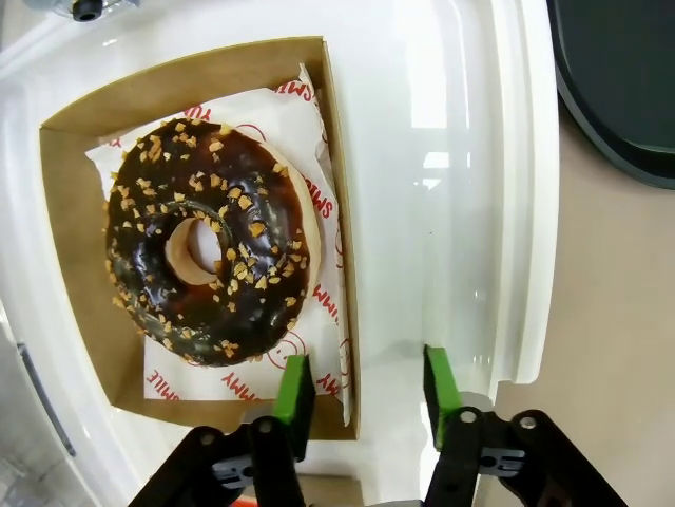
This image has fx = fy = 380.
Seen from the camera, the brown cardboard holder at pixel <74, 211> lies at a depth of 14.6 centimeters.
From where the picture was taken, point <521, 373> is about 12.9 centimeters away.
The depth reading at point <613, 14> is 10.3 centimeters.
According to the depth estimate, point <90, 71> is 14.7 centimeters from the camera.
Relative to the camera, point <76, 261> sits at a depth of 14.9 centimeters.
